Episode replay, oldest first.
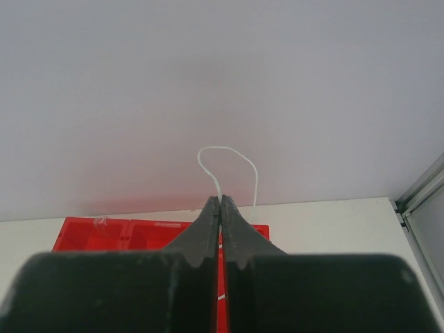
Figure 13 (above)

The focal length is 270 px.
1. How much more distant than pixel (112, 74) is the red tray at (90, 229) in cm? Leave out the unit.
18.7
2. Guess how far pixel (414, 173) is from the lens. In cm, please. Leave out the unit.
48.9
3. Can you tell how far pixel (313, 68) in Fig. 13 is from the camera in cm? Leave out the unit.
30.6
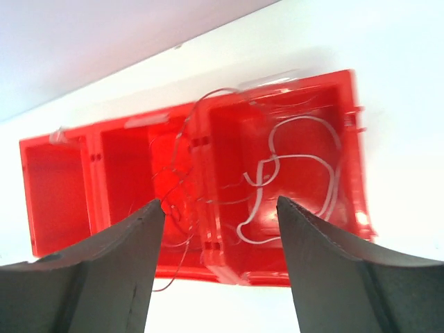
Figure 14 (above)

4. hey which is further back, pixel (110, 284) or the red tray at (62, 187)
red tray at (62, 187)
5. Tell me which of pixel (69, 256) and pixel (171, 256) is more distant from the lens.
pixel (171, 256)
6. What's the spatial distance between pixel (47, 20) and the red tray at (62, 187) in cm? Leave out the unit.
20.3
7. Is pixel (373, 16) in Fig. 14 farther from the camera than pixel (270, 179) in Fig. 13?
No.
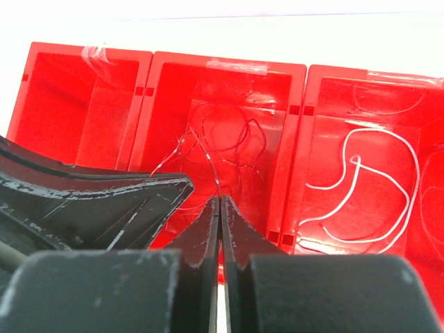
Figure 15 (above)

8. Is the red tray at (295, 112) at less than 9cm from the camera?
No.
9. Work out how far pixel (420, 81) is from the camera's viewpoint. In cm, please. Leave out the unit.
17.5
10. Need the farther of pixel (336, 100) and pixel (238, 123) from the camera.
pixel (238, 123)
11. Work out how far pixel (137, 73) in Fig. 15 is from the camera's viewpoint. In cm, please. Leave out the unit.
21.5
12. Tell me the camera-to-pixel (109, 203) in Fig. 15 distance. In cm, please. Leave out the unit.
14.7
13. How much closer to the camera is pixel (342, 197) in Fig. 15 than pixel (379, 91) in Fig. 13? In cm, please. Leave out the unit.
9.2
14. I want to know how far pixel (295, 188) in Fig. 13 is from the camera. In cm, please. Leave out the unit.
51.4
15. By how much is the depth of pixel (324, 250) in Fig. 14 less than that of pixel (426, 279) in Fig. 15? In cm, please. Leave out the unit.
11.5
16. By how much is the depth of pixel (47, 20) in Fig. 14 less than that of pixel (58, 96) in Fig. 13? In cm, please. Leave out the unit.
8.9
